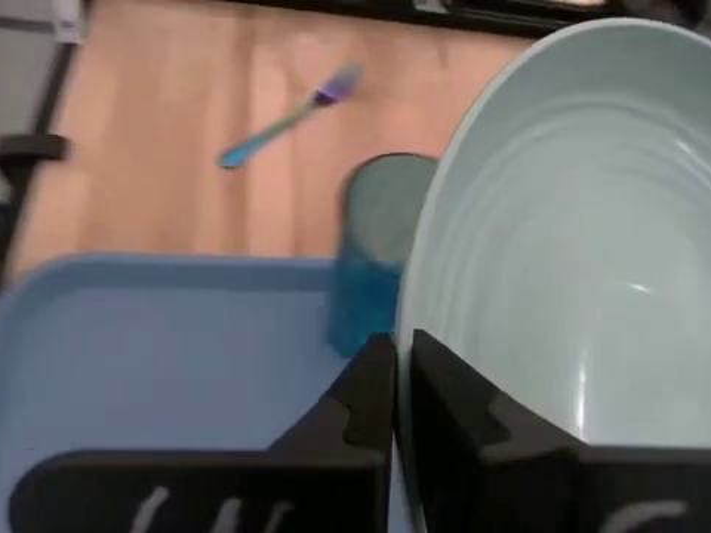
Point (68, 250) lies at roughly 40 cm from the camera.
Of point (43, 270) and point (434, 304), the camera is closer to point (434, 304).
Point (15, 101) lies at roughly 134 cm from the camera.
